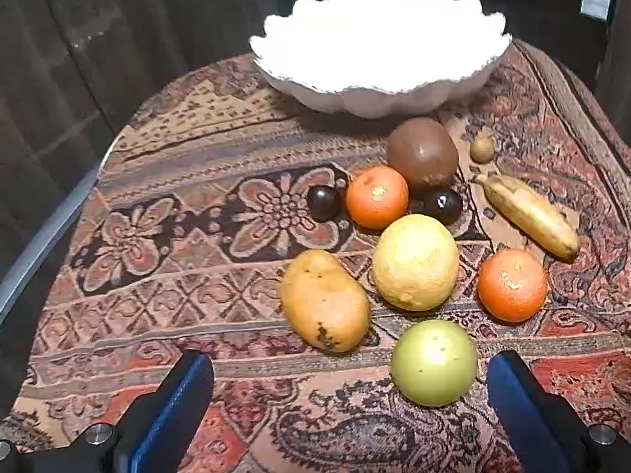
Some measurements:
**Question:** How much jaw opening does the large yellow citrus at [416, 250] require?
**Answer:** About 2.0 inches across.

**Question:** Which one is closer to the lens, the white scalloped bowl or the banana, in this image?
**Answer:** The banana is nearer the lens.

**Question:** The brown round fruit at [420, 146] — how wide is it in reality?
**Answer:** 2.2 inches, roughly.

**Question:** I'd like to know the distance between the banana at [512, 198] and the large yellow citrus at [416, 250].
**Answer:** roughly 4.1 inches

**Question:** Guess how far the green round fruit at [434, 360] is from the lens.
**Answer:** Estimated at 7.5 inches.

**Question:** Which is farther away in this picture, the large yellow citrus at [416, 250] or the brown round fruit at [420, 146]?
**Answer:** the brown round fruit

